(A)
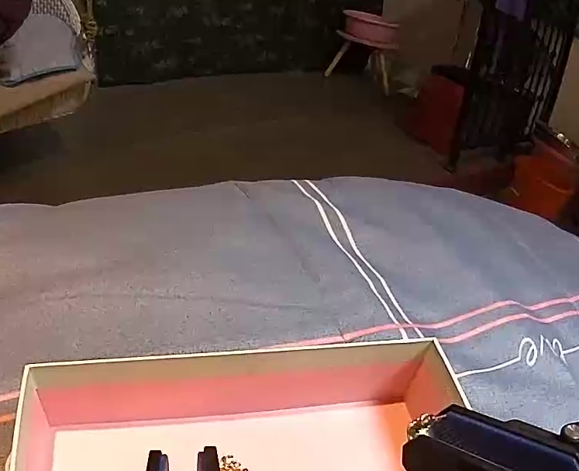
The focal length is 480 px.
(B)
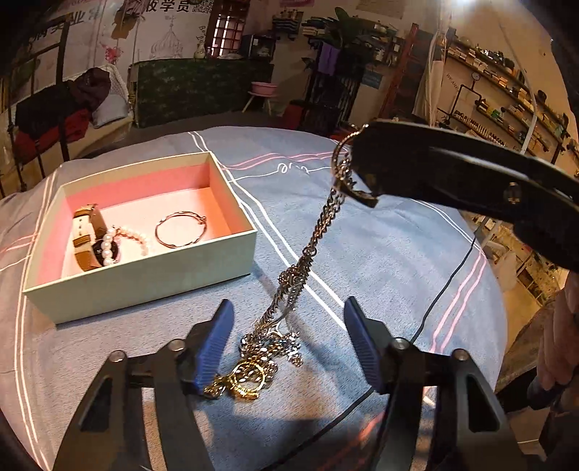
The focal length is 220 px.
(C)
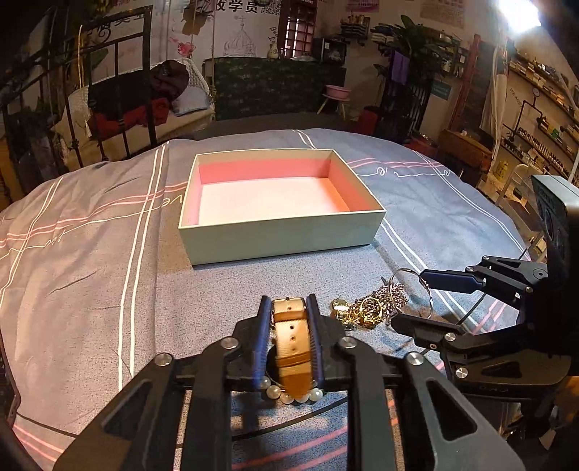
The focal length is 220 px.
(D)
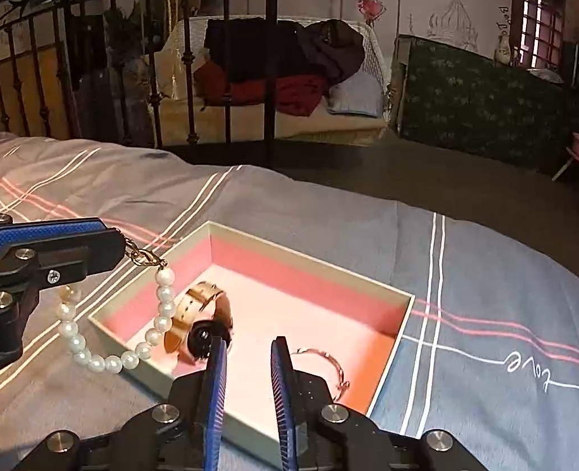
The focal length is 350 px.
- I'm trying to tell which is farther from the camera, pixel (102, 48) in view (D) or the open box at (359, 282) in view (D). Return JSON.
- {"estimate": "pixel (102, 48) in view (D)"}
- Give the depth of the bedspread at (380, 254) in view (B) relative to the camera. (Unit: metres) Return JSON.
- {"estimate_m": 0.24}
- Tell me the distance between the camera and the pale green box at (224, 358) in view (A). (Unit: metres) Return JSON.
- {"estimate_m": 0.20}
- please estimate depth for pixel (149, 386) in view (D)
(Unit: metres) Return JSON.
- {"estimate_m": 0.22}
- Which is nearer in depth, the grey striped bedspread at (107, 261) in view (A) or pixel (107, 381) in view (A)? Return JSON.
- {"estimate": "pixel (107, 381) in view (A)"}
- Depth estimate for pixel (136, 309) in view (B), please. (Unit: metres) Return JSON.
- {"estimate_m": 0.14}
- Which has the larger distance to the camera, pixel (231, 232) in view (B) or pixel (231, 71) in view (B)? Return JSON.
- {"estimate": "pixel (231, 71) in view (B)"}
